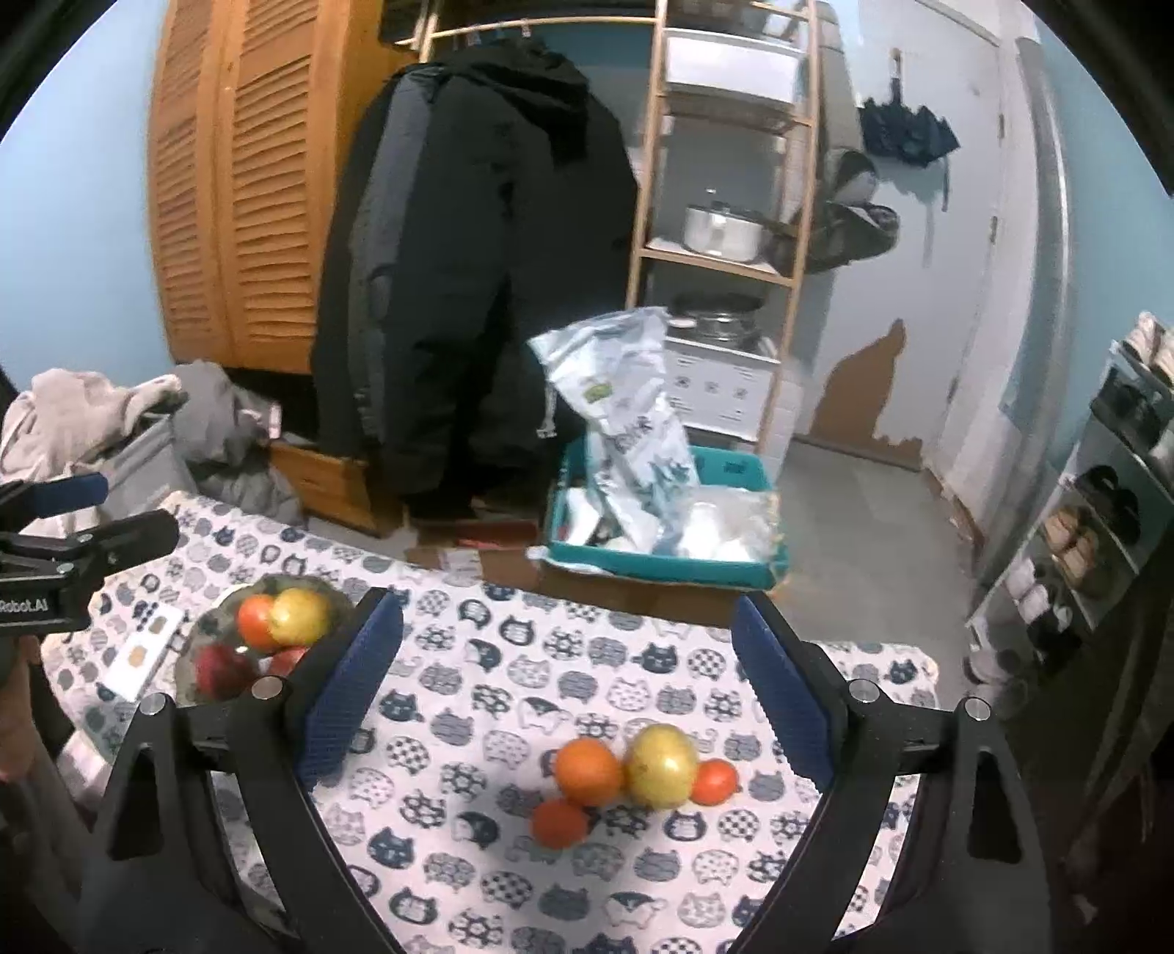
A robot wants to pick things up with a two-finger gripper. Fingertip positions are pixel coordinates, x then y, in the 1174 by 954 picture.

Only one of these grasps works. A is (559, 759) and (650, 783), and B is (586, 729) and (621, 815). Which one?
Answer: B

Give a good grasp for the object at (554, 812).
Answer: [[587, 732], [620, 812]]

